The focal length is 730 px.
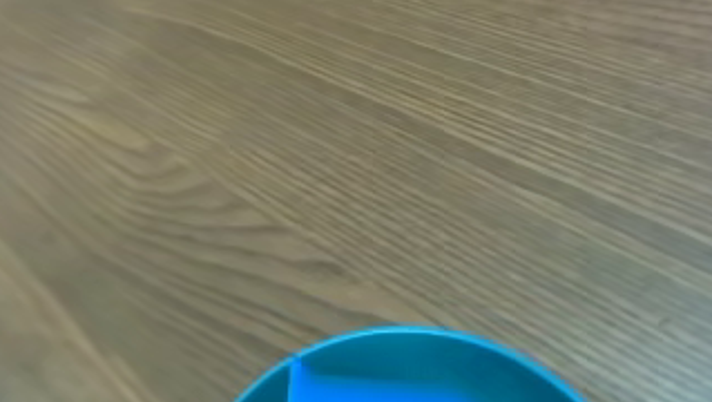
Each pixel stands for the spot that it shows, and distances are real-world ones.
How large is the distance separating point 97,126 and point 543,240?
34.2 cm

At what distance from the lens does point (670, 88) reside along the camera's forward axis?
0.36 metres

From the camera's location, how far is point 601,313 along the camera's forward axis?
0.32 meters

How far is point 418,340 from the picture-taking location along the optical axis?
9.62 inches

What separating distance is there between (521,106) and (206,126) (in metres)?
0.21

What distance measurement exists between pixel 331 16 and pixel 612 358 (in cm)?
27.7

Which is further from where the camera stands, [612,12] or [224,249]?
[224,249]

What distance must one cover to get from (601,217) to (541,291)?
4.4cm

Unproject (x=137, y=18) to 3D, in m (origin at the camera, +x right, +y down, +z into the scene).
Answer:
(-0.172, -0.142, 0.568)

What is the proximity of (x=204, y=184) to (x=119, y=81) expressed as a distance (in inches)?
5.57

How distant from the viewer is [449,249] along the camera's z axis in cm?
36.8

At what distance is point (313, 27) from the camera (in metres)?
0.48

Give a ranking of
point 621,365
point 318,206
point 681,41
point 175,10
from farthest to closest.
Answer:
point 175,10
point 318,206
point 681,41
point 621,365

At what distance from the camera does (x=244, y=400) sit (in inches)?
10.12

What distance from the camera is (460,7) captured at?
0.44 meters

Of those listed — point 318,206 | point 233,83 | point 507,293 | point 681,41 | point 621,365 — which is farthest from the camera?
point 233,83

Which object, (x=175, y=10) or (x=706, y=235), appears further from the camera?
(x=175, y=10)

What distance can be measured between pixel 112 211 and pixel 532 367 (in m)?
0.34

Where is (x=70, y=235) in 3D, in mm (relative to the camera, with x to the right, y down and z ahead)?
(-199, 24, 489)

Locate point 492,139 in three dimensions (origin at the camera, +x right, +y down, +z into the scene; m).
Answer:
(0.070, -0.031, 0.387)

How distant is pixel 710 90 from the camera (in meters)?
0.35

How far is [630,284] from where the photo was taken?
0.33m

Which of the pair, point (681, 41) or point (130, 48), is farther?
point (130, 48)
